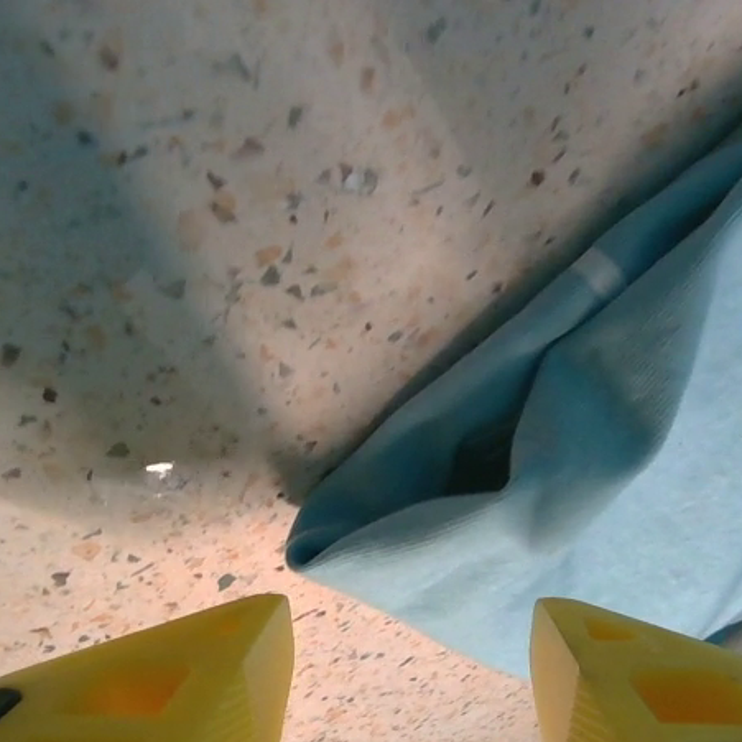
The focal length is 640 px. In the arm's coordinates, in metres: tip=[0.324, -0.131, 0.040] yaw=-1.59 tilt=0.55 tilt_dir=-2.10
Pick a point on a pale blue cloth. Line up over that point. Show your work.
Pale blue cloth: at (711, 390)
Where the gripper would land: (370, 556)
Offset right in the picture ≈ 0.070 m
Offset up in the picture ≈ 0.007 m
Picture right, in the arm's axes = (cos(yaw), sin(yaw)) = (cos(-1.59), sin(-1.59)) = (-0.019, -1.000)
Picture up, in the arm's axes = (-sin(yaw), cos(yaw)) = (1.000, -0.019)
Move = offset right · picture right + offset up · picture up = 0.070 · (-0.019, -1.000) + 0.007 · (1.000, -0.019) = (0.006, -0.070) m
Goal = tip + move = (0.324, -0.131) + (0.006, -0.070) = (0.330, -0.201) m
Length of the move = √(0.006² + (-0.070)²) = 0.070 m
Already lined up (within 0.02 m)? 0.070 ≥ 0.02, so no
